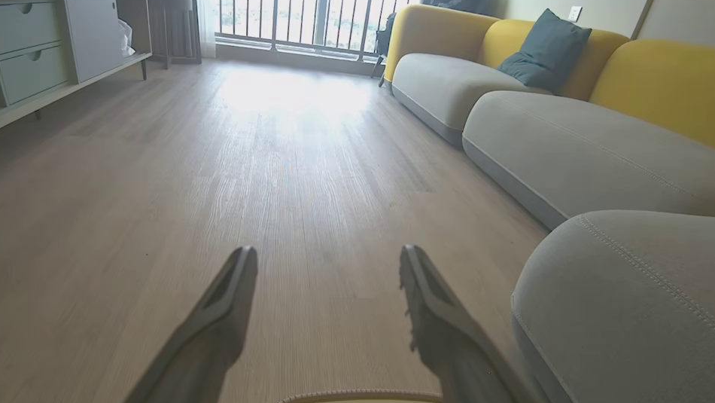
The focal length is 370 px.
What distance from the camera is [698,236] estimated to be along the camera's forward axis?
0.54m

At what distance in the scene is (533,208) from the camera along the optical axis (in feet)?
4.10

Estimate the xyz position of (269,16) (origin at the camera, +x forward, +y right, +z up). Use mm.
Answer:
(3053, -732, 1539)

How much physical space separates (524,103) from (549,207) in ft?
1.46

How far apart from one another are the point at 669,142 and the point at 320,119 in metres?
1.41

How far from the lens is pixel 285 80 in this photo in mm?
2599

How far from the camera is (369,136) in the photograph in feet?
5.93

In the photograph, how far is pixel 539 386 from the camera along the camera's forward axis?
0.68 meters

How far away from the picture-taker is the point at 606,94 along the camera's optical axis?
1.57 metres

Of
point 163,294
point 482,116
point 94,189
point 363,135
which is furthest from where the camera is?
point 363,135

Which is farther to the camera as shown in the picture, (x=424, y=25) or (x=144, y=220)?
(x=424, y=25)

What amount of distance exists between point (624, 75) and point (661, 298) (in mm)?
1385

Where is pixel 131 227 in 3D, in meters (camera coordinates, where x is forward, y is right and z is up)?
(0.902, -0.576, -0.065)

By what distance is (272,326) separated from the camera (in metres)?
0.71

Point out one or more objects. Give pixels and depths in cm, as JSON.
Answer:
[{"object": "dark teal pillow", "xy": [548, 50], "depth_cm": 172.7}]

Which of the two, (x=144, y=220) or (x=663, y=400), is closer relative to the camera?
(x=663, y=400)

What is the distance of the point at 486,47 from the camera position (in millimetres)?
2385

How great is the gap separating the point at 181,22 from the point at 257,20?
74.1cm
